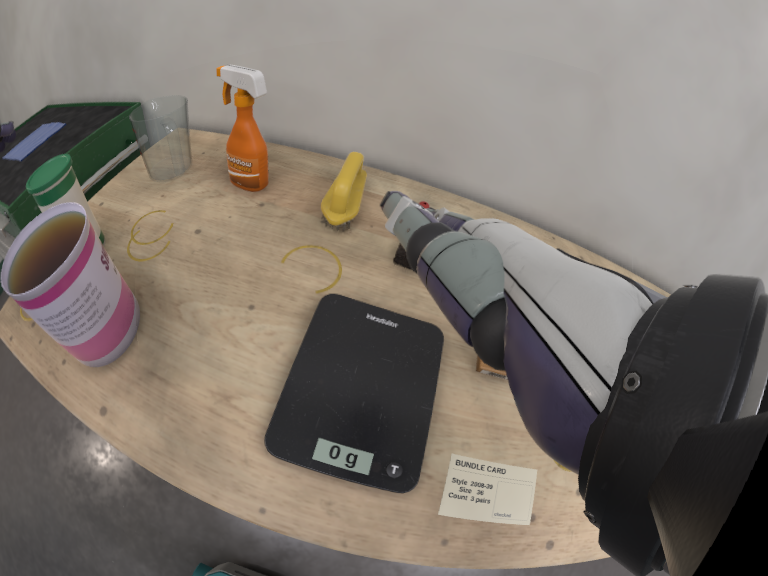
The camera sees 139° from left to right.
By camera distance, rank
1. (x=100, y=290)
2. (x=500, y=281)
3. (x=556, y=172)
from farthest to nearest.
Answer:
(x=556, y=172), (x=100, y=290), (x=500, y=281)

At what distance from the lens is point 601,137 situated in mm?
453

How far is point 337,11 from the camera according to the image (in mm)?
397

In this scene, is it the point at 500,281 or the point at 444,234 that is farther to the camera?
the point at 444,234

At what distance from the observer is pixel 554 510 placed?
0.30 metres

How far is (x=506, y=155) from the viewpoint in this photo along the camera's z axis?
0.55 meters

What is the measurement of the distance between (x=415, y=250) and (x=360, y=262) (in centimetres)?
36.8

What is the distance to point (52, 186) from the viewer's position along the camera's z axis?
0.796 feet

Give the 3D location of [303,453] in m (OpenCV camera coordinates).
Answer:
(-0.082, 0.170, 0.287)

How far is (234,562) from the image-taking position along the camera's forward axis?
73.6 centimetres

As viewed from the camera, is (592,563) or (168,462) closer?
(168,462)

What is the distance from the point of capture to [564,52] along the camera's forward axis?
363 mm

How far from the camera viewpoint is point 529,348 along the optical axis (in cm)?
6.2

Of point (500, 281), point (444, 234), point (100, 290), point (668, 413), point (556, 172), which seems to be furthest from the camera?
point (556, 172)

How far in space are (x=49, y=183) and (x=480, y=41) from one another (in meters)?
0.68

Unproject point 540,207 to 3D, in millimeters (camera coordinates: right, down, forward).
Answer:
(340, -175, 615)

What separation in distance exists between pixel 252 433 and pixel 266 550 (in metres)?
0.96

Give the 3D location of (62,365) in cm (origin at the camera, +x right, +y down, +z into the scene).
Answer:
(-44.2, 10.7, 26.4)

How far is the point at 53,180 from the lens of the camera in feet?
0.78

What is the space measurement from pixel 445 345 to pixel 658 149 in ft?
1.91

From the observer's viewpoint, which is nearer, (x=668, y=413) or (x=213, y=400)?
(x=668, y=413)

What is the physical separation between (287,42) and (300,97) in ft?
0.40

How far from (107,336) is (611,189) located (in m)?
0.89
